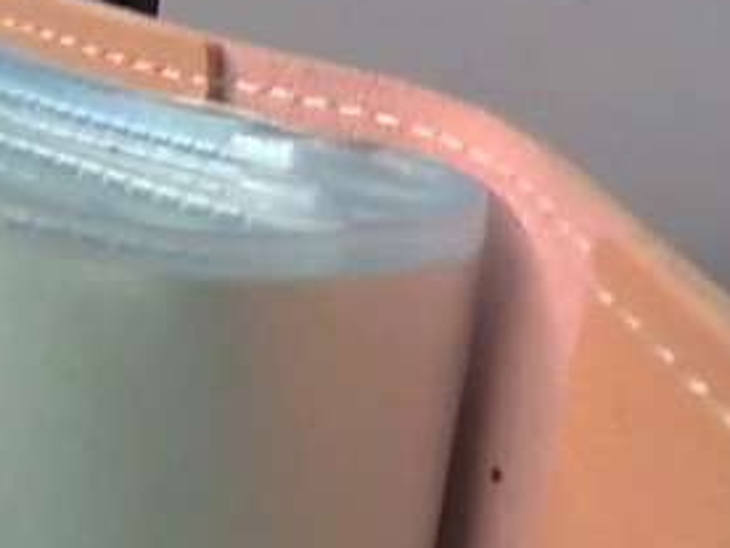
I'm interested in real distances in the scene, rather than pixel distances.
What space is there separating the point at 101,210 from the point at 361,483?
24 mm

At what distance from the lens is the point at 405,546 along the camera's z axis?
0.259ft

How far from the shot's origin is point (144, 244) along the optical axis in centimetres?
7.0

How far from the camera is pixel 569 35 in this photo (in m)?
0.56

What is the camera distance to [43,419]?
7.5cm

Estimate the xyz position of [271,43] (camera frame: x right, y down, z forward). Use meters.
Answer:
(-0.044, -0.107, 0.543)

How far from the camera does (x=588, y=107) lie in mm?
578

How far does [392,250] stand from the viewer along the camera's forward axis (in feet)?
0.23

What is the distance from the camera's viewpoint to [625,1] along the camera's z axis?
1.797ft

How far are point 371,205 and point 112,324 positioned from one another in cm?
1.8

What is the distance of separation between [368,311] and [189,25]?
0.48 m

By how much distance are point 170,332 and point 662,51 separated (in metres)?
0.53

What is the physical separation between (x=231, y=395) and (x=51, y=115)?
29 mm

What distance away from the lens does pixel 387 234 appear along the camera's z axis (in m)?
0.07

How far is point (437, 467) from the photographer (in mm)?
78

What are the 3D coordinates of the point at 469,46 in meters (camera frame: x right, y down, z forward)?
(0.050, -0.108, 0.553)

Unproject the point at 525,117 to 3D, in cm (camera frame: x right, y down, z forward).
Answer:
(8.0, -7.7, 57.7)
